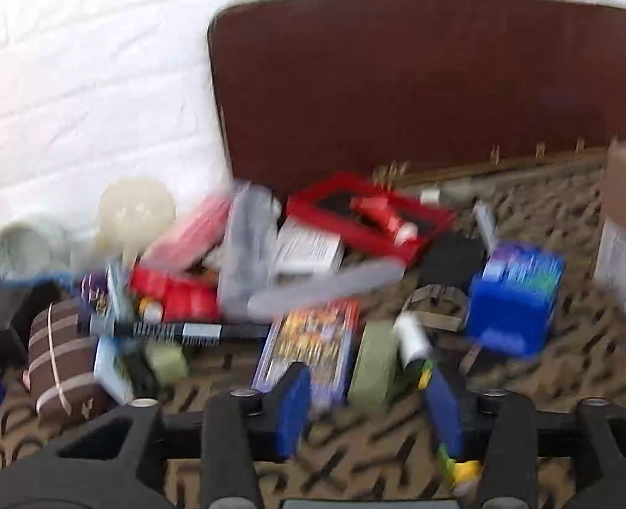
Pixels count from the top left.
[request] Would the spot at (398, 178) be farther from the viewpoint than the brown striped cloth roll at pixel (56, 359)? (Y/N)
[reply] Y.
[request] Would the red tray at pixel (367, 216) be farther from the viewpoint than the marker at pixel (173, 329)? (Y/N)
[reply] Y.
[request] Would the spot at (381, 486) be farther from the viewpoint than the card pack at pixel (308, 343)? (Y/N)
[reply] N.
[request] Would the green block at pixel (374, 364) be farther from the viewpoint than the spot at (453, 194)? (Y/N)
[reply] N.
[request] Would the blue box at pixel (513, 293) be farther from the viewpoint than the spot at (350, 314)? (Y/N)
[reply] N.
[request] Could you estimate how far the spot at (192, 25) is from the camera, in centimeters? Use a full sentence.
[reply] The z-distance from the camera to the spot at (192, 25) is 38.8 centimeters.
